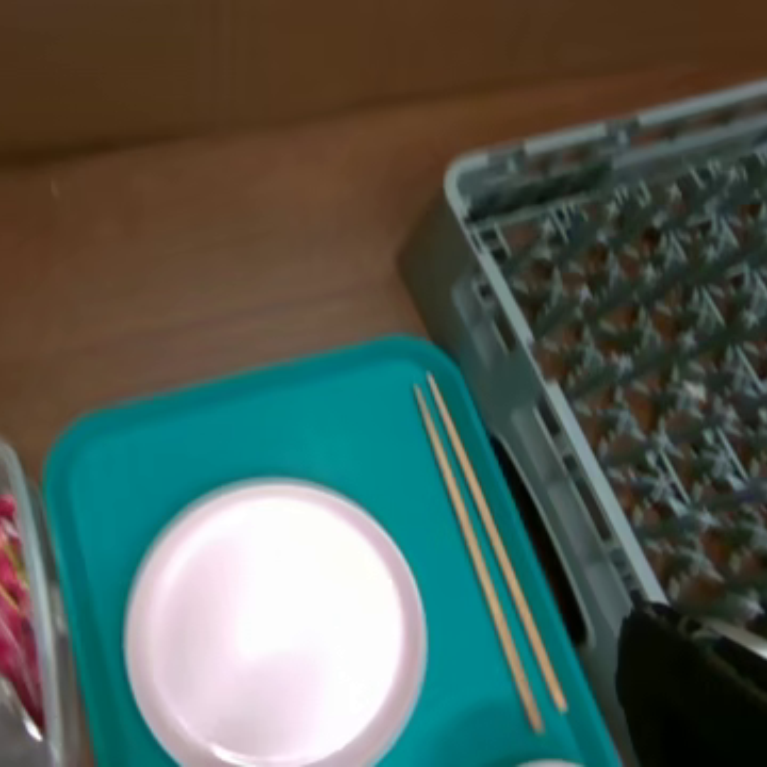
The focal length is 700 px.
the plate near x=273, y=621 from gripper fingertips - 36.6 cm.
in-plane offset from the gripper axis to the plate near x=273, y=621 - Left by 1.2 cm / down by 25.7 cm.
